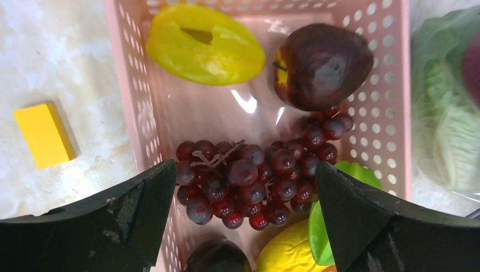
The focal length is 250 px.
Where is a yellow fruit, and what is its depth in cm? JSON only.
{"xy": [285, 254], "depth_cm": 23.3}
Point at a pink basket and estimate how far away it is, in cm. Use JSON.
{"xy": [179, 110], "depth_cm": 23.1}
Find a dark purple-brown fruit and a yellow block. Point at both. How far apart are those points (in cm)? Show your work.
Dark purple-brown fruit: pixel (324, 59), depth: about 18.1 cm
Yellow block: pixel (39, 119), depth: about 19.4 cm
Gap in the image plane: about 22.8 cm
Depth gap = 19.4 - 18.1 = 1.3 cm
Straight-line distance = sqrt(gap in the image plane^2 + depth gap^2) = sqrt(22.8^2 + 1.3^2) = 22.8 cm
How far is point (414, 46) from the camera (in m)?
0.258
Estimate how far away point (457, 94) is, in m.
0.209
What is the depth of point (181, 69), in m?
0.182
